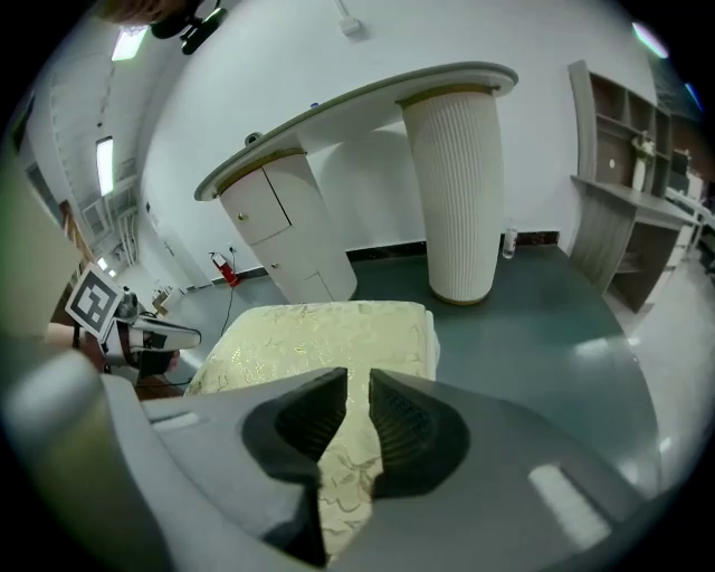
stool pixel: x=324, y=335
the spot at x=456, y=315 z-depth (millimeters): 634
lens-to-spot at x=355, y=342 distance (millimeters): 162
